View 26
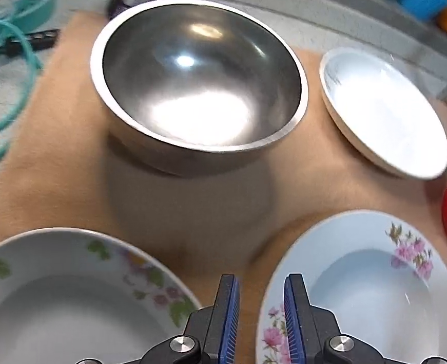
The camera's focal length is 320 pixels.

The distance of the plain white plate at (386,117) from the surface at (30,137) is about 37 centimetres.
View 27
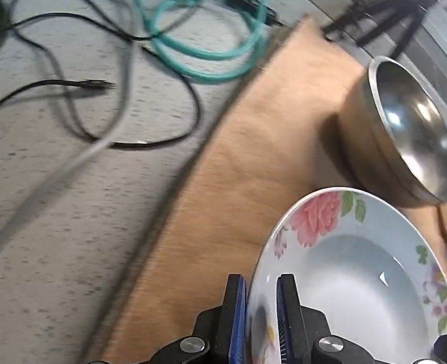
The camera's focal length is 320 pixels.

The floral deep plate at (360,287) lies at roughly 18 centimetres from the camera.
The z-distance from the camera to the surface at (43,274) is 17 centimetres.
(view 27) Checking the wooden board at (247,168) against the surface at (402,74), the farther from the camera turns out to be the surface at (402,74).
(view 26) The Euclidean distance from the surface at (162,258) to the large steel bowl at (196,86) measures 13 centimetres.
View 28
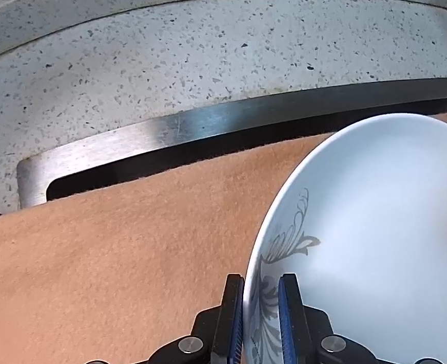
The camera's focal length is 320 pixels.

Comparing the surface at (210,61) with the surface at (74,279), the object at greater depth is the surface at (210,61).
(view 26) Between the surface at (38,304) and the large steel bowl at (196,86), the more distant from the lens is the large steel bowl at (196,86).
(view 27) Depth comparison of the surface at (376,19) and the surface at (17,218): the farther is the surface at (376,19).
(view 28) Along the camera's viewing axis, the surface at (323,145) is 13 centimetres out.
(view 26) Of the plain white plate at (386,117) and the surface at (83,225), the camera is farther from the plain white plate at (386,117).
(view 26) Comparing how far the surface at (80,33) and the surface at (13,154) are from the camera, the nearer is the surface at (13,154).
